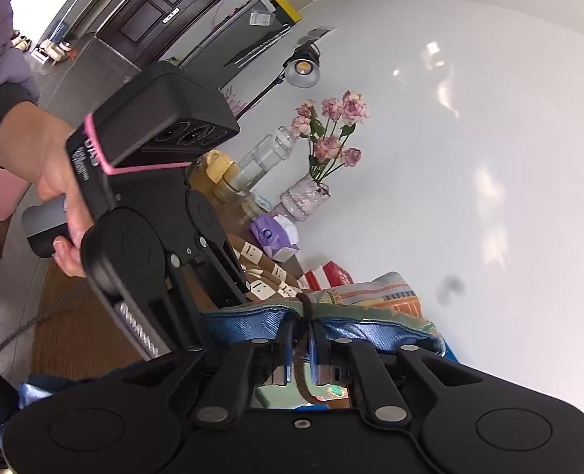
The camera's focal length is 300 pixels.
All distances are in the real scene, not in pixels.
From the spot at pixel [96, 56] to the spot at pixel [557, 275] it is one hundred sixty-nine inches.
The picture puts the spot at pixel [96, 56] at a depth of one hundred three inches.
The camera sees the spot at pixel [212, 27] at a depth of one hundred eighteen inches.
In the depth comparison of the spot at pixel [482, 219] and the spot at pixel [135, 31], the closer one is the spot at pixel [482, 219].
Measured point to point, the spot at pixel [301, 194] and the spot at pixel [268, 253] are eleven inches apart.
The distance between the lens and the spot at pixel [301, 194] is forty-two inches.
